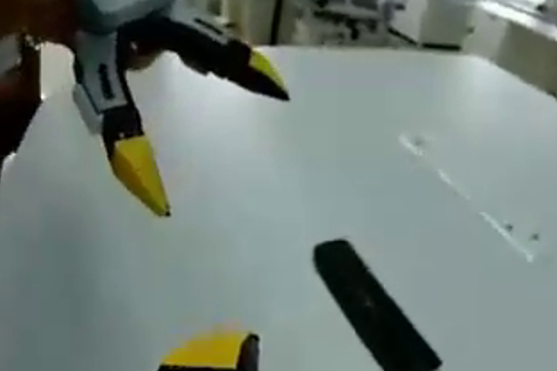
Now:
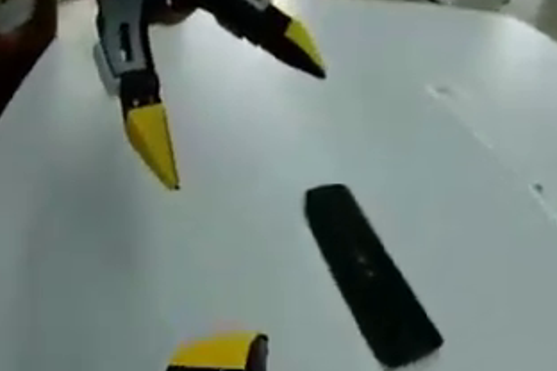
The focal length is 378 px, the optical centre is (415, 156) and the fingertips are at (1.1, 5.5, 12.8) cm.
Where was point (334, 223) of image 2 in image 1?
[341, 272]
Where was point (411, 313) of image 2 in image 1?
[413, 342]
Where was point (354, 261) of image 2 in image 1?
[362, 303]
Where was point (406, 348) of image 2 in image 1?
out of view
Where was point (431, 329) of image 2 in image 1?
[429, 353]
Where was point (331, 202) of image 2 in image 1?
[336, 255]
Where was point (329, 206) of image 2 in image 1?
[335, 258]
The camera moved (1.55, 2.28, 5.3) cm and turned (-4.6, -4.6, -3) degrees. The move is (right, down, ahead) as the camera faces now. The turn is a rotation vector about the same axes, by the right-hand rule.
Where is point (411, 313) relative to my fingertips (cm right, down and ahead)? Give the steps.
In image 1: (413, 342)
Lens distortion: large, but it has little effect on this depth
Without the rotation = (413, 342) rotated by (4.6, 4.6, 3) degrees = (434, 306)
Shift in x = 434 - 411 = 23 px
Pixels from centre = 434 - 415 = 19 px
Depth = (focal length * move right - pixels from centre * move ahead) / shift = (378 * 1.55 - 19 * 5.3) / 23 = (585.9 - 100.7) / 23 = 485.2 / 23 = 21.1 cm
Right of the camera ~ -0.2 cm
Down from the camera ~ 9.3 cm
Offset = (right, down, depth) - fingertips = (-0.2, 9.3, 21.1) - (1.1, 5.5, 12.8) = (-1.3, 3.8, 8.3) cm
Is that point where the fingertips would close? no
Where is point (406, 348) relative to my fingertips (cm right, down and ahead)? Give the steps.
In image 1: out of view, so can't triangulate
Estimated depth ~ 20.1 cm
Right of the camera ~ -0.5 cm
Down from the camera ~ 11.2 cm
Offset = (right, down, depth) - fingertips = (-0.5, 11.2, 20.1) - (1.1, 5.5, 12.8) = (-1.6, 5.7, 7.3) cm
Is that point where the fingertips would close? no
